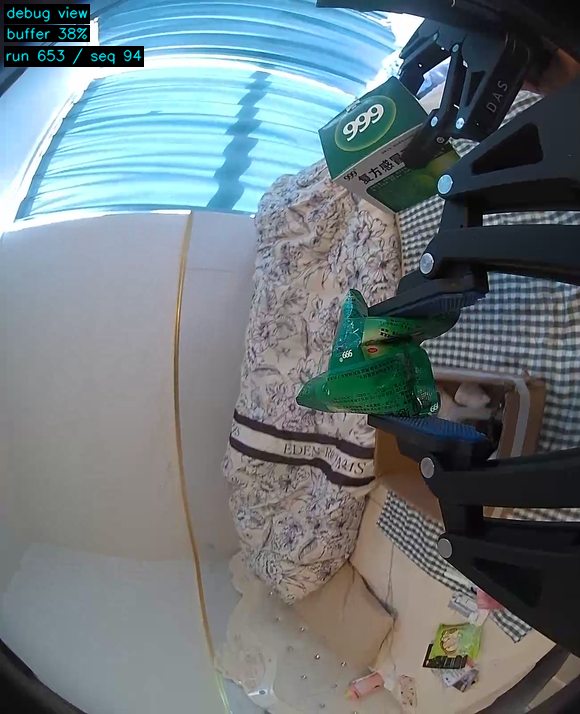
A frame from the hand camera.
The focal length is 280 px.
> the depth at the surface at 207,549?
138.5 centimetres
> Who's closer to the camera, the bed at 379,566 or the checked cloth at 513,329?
the checked cloth
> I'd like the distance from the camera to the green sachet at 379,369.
10.1 centimetres
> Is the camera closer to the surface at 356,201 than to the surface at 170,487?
yep
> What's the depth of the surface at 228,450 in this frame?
101.8 centimetres
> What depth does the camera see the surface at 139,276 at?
114.0 centimetres
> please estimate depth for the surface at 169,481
129.3 centimetres
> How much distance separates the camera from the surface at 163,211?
115.0 centimetres
